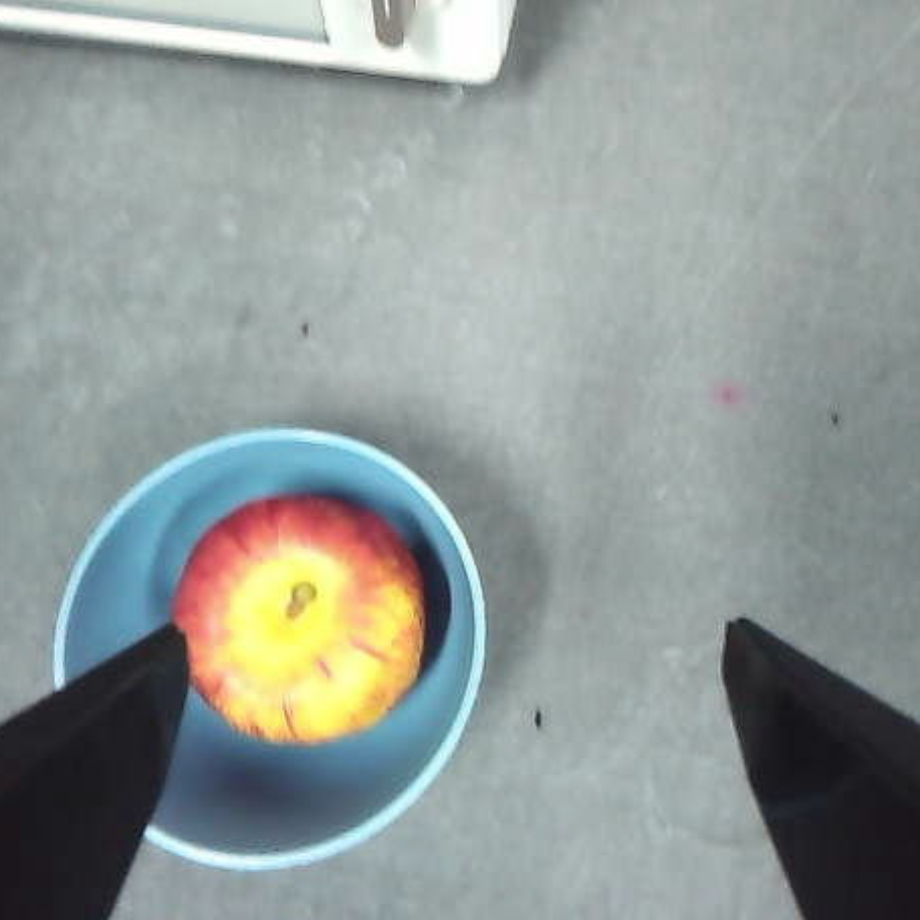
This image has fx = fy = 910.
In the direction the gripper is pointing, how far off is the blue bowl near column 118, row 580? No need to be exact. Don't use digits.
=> One hundred thirty-three millimetres
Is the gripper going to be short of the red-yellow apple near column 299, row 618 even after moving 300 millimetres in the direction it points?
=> No
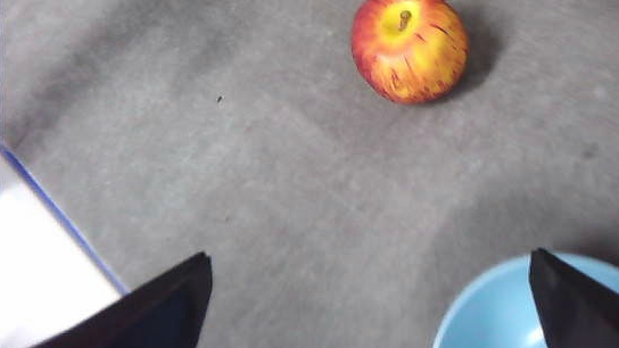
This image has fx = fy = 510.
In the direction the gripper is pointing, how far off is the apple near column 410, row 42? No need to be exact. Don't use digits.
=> Two hundred six millimetres
